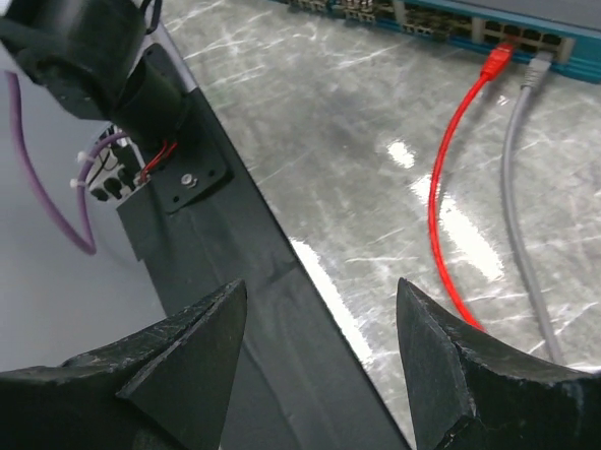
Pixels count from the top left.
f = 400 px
gripper tip distance to the switch port seen at (499, 45) - 25.4 cm.
